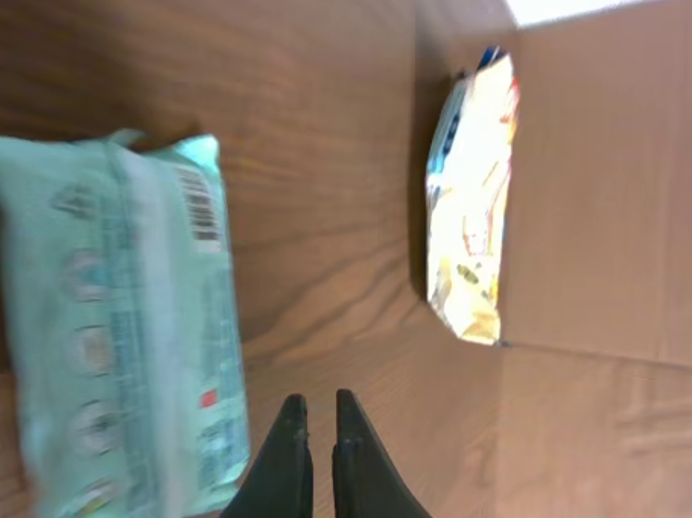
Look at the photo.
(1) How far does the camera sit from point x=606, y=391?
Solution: 56.6 centimetres
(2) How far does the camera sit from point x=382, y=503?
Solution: 5.8 centimetres
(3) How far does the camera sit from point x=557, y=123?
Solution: 60.2 centimetres
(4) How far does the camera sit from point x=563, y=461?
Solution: 58.4 centimetres
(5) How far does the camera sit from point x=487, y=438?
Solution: 57.9 centimetres
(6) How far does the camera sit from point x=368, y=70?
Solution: 30.0 centimetres
